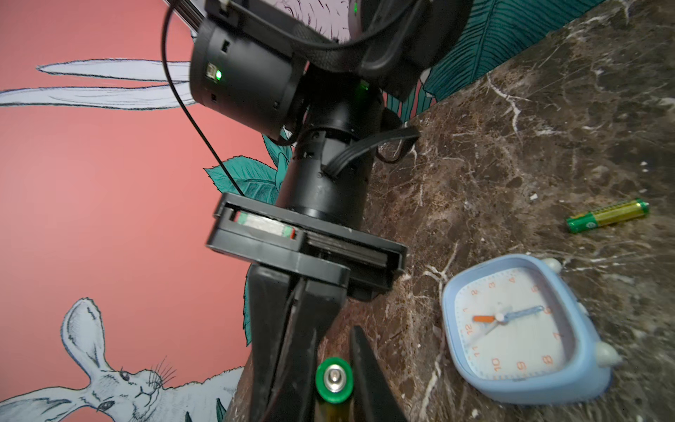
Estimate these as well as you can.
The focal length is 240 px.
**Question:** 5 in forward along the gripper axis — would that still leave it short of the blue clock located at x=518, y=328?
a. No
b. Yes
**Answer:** a

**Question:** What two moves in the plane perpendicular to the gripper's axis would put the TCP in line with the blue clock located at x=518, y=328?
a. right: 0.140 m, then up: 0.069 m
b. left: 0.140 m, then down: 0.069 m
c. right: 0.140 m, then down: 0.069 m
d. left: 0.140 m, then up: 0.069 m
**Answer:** c

